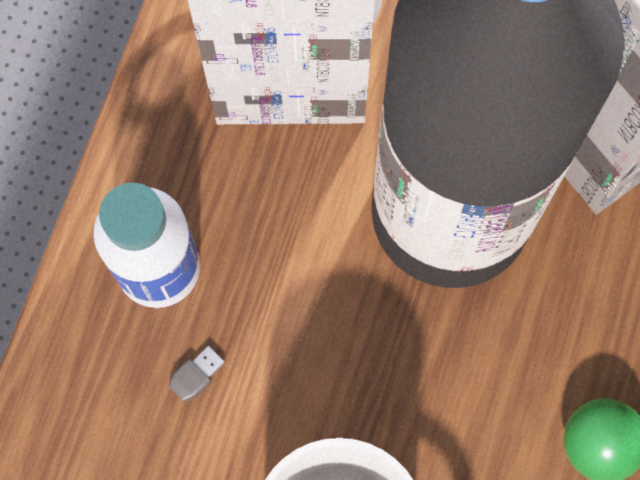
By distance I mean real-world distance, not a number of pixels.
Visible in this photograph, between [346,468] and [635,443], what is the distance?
0.15 meters

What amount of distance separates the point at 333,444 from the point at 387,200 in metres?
0.12

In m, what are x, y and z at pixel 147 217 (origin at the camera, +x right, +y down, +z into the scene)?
(-0.080, -0.010, 0.619)

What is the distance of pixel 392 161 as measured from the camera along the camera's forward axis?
0.58 m

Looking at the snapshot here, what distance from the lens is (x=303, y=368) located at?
704 mm

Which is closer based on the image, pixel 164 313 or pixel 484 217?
pixel 484 217

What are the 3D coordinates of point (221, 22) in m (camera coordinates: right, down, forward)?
(-0.045, -0.100, 0.608)

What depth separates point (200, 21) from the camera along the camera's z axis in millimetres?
607

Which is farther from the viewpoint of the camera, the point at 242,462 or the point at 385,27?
the point at 385,27

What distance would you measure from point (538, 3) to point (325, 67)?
0.23m

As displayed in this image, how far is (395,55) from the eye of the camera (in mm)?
499

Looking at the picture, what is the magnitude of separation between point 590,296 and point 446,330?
8.0cm

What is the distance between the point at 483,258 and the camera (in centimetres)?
65.6

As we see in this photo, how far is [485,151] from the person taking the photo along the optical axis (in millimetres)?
499

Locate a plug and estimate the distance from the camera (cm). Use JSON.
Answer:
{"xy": [195, 375], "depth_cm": 69.5}

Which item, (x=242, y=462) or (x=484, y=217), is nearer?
(x=484, y=217)

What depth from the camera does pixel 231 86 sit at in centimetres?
68.5

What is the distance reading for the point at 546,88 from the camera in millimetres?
472
